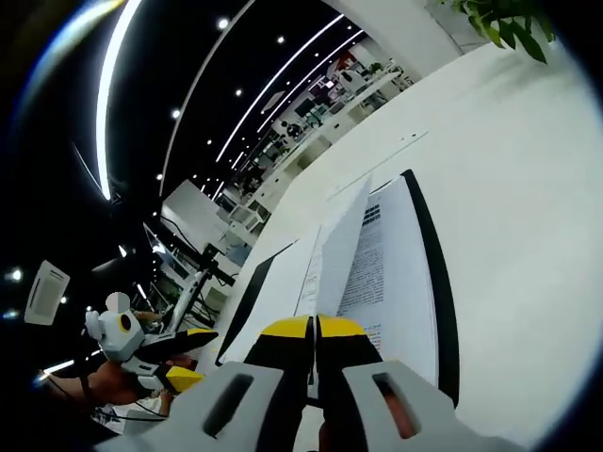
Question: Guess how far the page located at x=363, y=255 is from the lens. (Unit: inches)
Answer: 9.3 in

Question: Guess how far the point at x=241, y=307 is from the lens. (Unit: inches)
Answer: 18.4 in

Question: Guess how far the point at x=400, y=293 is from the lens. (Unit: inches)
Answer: 6.2 in

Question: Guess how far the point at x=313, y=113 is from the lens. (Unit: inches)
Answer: 195.3 in

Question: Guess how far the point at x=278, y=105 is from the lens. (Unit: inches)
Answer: 205.9 in

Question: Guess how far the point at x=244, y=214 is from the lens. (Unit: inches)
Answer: 130.7 in

